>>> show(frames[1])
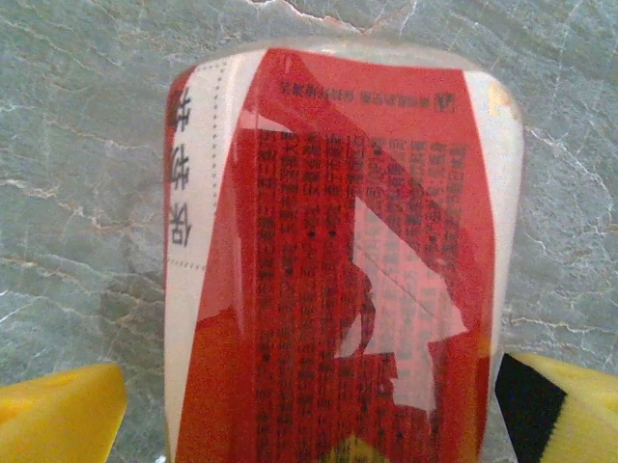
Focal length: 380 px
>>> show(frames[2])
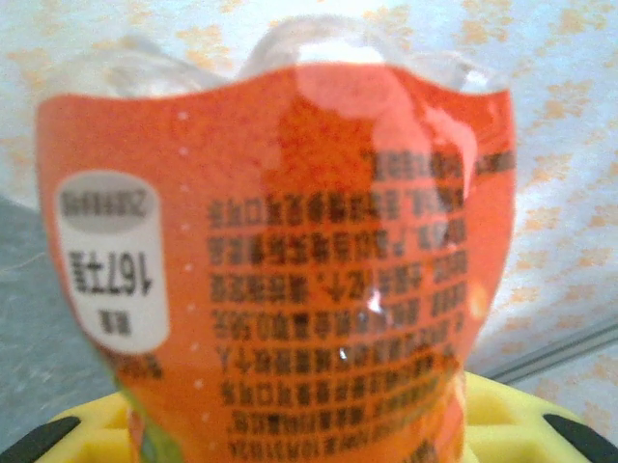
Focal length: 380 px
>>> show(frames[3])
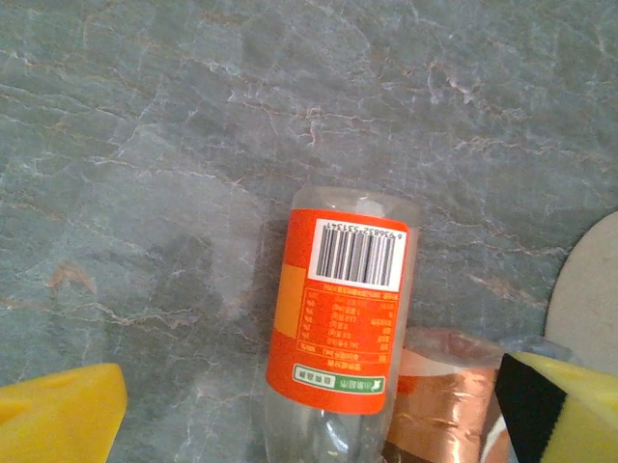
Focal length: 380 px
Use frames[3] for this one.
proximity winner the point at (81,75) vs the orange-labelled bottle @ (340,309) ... the orange-labelled bottle @ (340,309)
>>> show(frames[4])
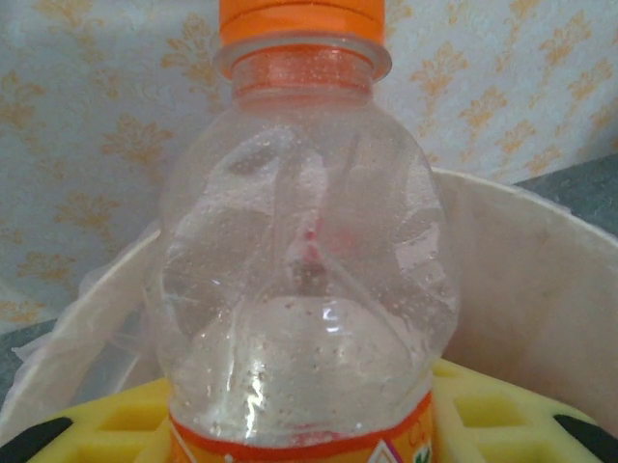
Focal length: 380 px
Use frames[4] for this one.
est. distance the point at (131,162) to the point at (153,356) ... 20.1 cm
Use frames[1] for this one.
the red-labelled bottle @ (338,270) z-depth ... 5.6 cm
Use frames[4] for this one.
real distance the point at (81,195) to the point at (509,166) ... 52.7 cm
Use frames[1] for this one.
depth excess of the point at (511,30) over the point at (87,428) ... 4.7 cm
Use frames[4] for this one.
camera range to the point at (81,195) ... 34.4 cm
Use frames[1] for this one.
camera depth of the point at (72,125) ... 11.0 cm
